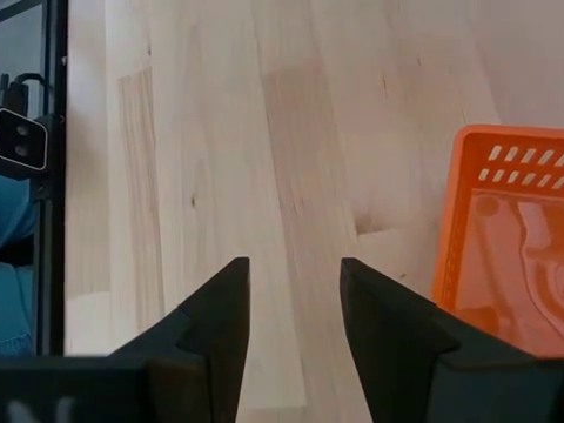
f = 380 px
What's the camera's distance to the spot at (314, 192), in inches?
Looks like 9.9 in.
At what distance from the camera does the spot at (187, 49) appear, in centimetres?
The camera is 31.1 cm from the spot at (187, 49).
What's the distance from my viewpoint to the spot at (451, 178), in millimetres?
Looks like 179 mm.
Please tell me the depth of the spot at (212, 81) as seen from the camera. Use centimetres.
Estimated at 29.6 cm.
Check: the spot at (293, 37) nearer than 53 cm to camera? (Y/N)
Y
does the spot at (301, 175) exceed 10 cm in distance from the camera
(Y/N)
Y
